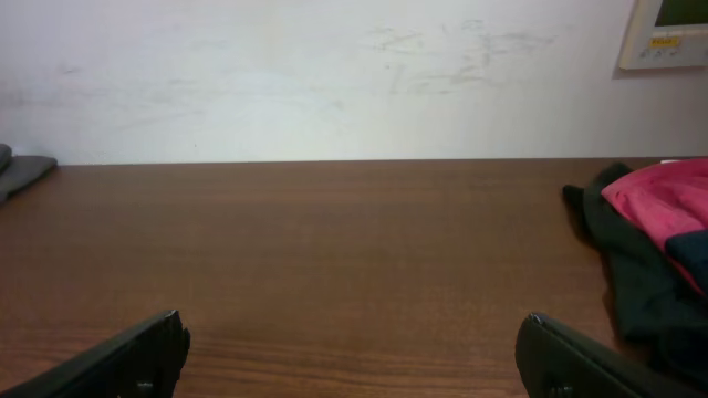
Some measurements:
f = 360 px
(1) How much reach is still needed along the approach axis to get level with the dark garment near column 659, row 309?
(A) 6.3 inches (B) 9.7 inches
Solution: A
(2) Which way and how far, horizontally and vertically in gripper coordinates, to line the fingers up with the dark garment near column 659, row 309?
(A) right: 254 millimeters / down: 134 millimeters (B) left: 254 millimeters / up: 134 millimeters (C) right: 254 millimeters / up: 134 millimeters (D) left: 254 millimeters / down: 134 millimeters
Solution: A
